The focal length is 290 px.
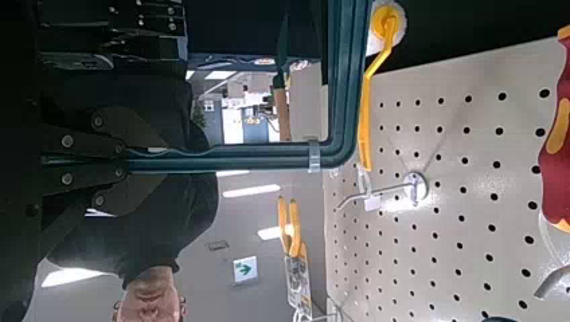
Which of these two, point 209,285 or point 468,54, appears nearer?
point 468,54

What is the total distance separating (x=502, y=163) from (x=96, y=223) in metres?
0.909

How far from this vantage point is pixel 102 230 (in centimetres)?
79.4

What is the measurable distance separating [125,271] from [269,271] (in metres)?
2.881

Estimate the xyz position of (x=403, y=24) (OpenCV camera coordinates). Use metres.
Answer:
(0.099, -0.118, 0.244)

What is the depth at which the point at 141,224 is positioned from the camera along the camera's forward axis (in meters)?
0.815

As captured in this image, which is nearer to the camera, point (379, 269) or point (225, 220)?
point (379, 269)

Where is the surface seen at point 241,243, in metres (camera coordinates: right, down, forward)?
(-0.563, 0.983, 3.608)

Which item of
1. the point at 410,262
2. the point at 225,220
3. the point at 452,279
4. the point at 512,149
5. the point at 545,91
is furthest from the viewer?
the point at 225,220

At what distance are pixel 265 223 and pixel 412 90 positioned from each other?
141.00 inches

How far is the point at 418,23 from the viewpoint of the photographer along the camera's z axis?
0.325 metres

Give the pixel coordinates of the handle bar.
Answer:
(235,157)

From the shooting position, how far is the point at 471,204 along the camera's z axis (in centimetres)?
27.5

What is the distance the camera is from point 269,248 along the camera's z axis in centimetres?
361.6

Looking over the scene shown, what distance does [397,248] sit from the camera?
1.224 feet

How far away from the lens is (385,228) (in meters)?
0.391

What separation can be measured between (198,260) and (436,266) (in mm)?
3520

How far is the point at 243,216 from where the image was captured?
12.445ft
